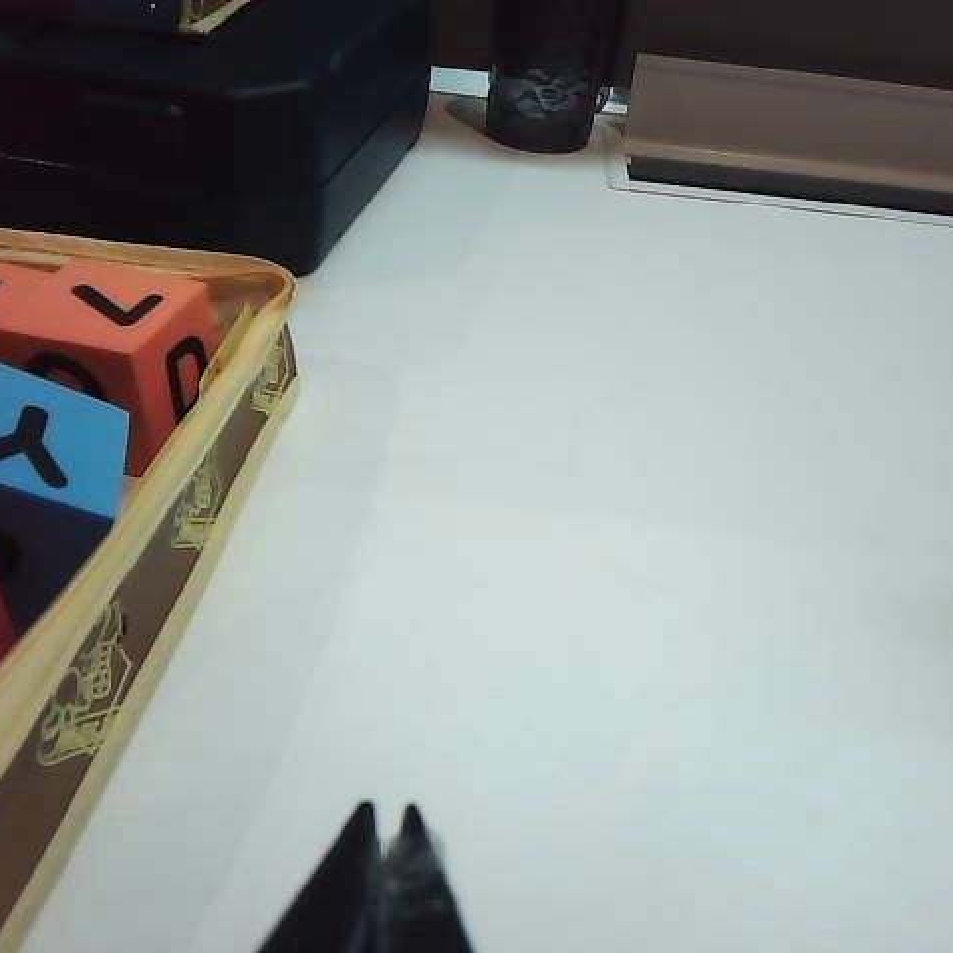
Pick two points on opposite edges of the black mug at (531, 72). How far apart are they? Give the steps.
Actual size ≈ 7.7 cm
Opposite edges: (492, 69), (605, 78)
Apparent size = √((605 − 492)² + (78 − 69)²) = 113 px
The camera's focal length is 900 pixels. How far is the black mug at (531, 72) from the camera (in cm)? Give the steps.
Depth = focal length × actual size ÷ apparent size = 900 × 7.7 ÷ 113 = 61.3 cm
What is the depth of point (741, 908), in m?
0.21
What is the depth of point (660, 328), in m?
0.44
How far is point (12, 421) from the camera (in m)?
0.23
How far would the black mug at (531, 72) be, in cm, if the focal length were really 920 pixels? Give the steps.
Depth = focal length × actual size ÷ apparent size = 920 × 7.7 ÷ 113 = 62.7 cm
